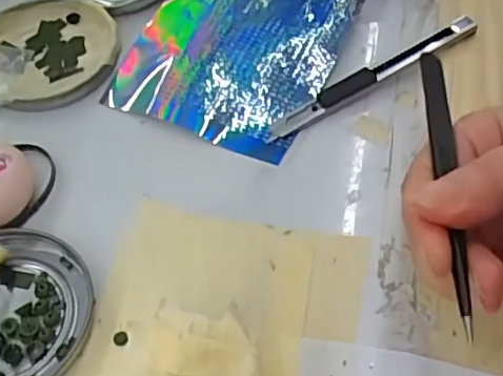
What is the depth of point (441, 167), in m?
0.218
